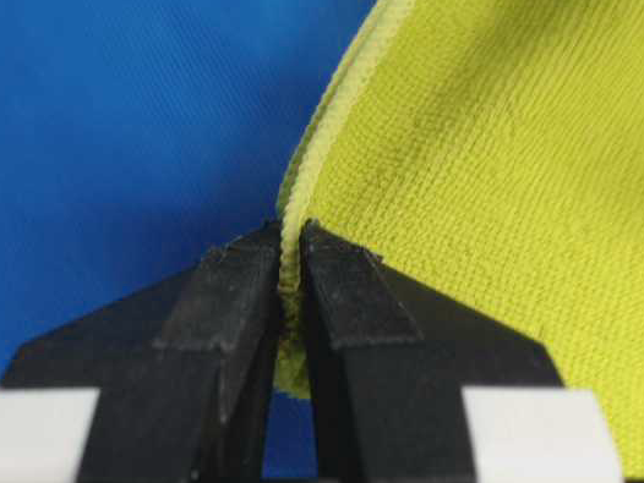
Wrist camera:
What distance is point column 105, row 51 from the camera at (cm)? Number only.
18.7
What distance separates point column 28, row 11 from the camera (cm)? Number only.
18.5
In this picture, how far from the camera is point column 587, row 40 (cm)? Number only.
17.8
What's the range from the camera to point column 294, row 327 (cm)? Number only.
14.4
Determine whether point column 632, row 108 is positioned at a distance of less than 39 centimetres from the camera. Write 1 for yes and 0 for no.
1
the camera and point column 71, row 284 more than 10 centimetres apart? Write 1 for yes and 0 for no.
1
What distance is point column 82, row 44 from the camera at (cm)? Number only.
18.6
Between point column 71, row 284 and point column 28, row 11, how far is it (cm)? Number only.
6.8
